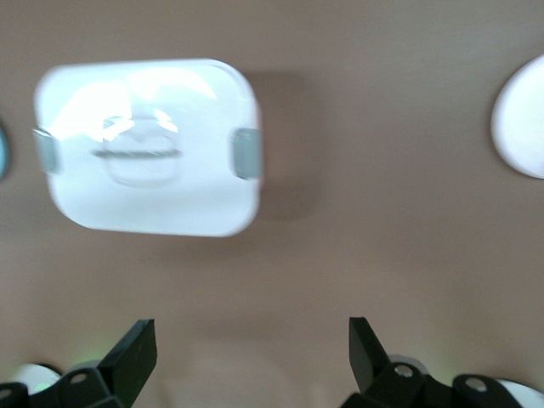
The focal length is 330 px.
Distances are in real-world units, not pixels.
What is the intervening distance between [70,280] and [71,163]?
38.7 centimetres

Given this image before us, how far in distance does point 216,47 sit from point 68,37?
296mm

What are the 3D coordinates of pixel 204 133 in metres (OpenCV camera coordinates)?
(-0.094, -0.098, 0.446)

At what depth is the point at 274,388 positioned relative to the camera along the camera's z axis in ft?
2.33

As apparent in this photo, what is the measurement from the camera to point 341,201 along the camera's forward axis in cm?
58.1

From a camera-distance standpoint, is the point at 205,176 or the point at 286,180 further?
the point at 286,180

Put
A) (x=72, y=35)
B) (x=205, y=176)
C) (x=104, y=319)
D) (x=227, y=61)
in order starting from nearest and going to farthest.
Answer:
(x=205, y=176)
(x=227, y=61)
(x=72, y=35)
(x=104, y=319)

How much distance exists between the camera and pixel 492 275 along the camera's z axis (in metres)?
0.56

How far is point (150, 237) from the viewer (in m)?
0.68

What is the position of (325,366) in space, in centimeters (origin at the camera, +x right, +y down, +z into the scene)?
(10.7, 33.0, 67.0)

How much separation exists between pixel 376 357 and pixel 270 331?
1.972 feet

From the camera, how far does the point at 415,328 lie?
23.96 inches

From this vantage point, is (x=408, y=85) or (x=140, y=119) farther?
(x=408, y=85)

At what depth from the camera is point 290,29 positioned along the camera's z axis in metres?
0.53

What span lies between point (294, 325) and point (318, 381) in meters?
0.14

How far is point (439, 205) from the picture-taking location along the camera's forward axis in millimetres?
547

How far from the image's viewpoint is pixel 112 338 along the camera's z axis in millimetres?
775
